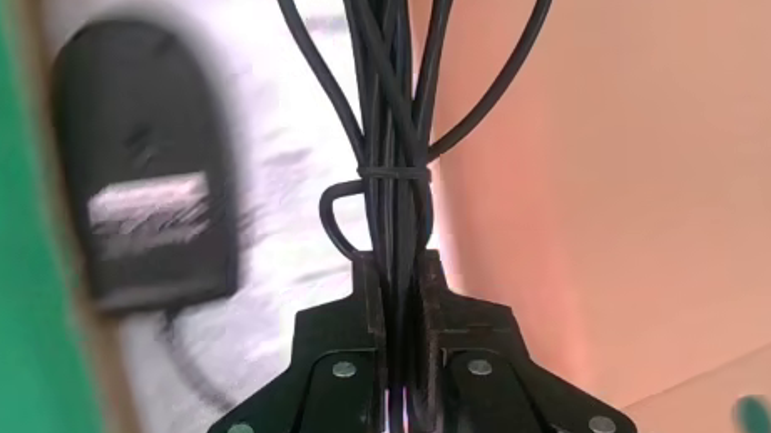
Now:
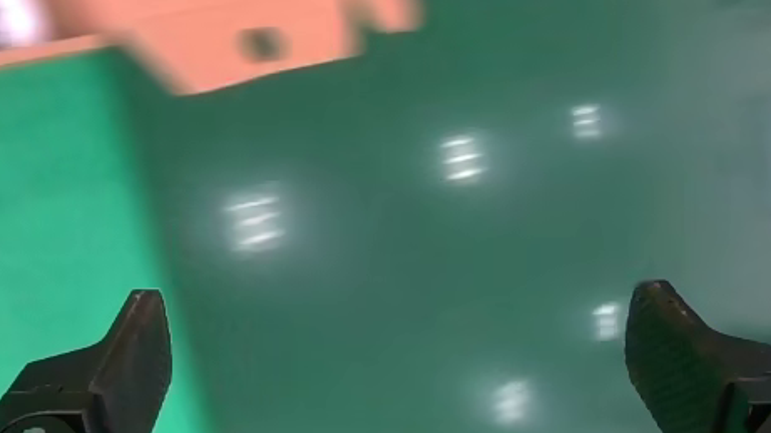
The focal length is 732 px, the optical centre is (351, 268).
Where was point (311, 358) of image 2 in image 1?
out of view
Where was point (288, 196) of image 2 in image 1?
out of view
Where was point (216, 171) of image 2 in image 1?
out of view
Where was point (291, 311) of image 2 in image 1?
out of view
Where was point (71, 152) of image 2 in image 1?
out of view
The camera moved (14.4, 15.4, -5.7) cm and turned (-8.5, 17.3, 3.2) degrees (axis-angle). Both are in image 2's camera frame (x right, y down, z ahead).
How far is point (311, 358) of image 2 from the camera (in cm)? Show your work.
Match in image 1: out of view, so can't triangulate
Depth by eye ≈ 58.1 cm
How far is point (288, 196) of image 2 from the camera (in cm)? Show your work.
Match in image 1: out of view, so can't triangulate
Depth by eye ≈ 55.9 cm
